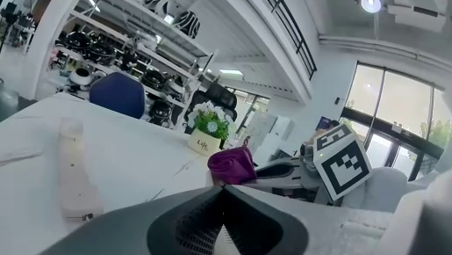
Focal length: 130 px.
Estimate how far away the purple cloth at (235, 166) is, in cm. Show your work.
Physical size ≈ 7.0 cm
Opposite edges: (213, 172), (252, 162)
Apparent size = √((252 - 213)² + (172 - 162)²) = 40 px
Depth = focal length × physical size / apparent size = 130 × 7.0 / 40 = 22.8 cm
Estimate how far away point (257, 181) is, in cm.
19.5
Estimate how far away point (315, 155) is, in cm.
15.0
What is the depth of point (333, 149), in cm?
12.8
